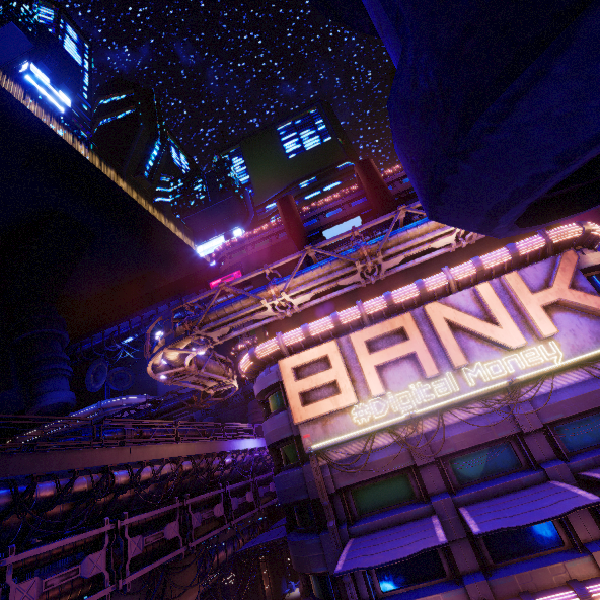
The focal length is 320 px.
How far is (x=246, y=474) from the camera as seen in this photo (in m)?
28.4

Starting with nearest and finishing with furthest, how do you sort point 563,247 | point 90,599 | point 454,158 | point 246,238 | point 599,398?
point 454,158, point 90,599, point 599,398, point 563,247, point 246,238

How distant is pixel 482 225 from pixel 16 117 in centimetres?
7280

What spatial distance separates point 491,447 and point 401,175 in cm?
5310

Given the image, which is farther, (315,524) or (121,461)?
(315,524)

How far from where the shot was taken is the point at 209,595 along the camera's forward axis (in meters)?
37.4

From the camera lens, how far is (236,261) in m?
62.4

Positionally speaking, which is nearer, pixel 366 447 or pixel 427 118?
pixel 427 118

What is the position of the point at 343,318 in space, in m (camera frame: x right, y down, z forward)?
(2.44, 1.05, 18.33)

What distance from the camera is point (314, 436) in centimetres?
1631

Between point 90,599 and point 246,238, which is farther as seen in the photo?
point 246,238

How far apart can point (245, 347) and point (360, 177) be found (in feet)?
114

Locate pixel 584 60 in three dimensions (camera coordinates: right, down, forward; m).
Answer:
(0.73, -0.61, 0.81)

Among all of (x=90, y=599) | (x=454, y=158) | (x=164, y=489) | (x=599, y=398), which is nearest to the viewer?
(x=454, y=158)

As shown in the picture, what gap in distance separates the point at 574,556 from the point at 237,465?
20.2 m

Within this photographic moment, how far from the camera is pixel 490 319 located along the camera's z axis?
624 inches

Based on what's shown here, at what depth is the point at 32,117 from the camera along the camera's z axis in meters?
54.2

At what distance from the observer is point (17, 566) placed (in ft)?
37.4

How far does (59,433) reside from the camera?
24.7 meters

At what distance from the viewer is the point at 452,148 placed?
1.21m

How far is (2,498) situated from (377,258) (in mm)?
16529

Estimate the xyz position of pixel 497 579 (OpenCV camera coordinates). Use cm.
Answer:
(805, 1138, 1336)

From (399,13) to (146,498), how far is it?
71.2ft
